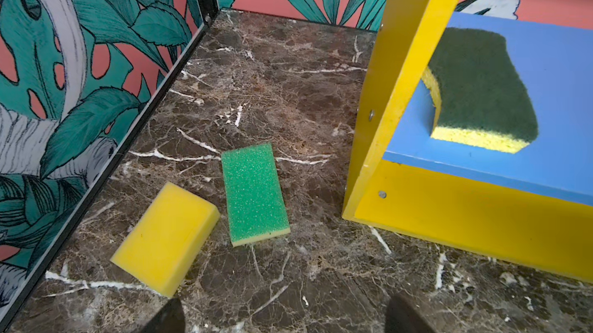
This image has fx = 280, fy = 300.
Camera-relative depth: does the bright green sponge at pixel (x=255, y=206) move closer or farther to get to the wavy dark-green-on-yellow sponge at pixel (x=485, y=114)?
a) closer
b) farther
a) closer
To get the yellow foam block at pixel (x=155, y=254) onto the wavy dark-green-on-yellow sponge at pixel (x=485, y=114), is the required image direction down or up?
a) up
b) down
a) up
Up or down in the image: which way must the bright green sponge at pixel (x=255, y=206) move to reach the wavy dark-green-on-yellow sponge at pixel (x=485, y=114)?
a) down
b) up
b) up
State which way the wavy dark-green-on-yellow sponge at pixel (x=485, y=114) must move sideways for it to be horizontally centred in the photo.
a) right
b) left
b) left
Is the bright green sponge at pixel (x=255, y=206) wider than 2 in across?
a) No
b) Yes
b) Yes
So in this shot, is the wavy dark-green-on-yellow sponge at pixel (x=485, y=114) right or left of the bright green sponge at pixel (x=255, y=206)?
a) right
b) left
a) right
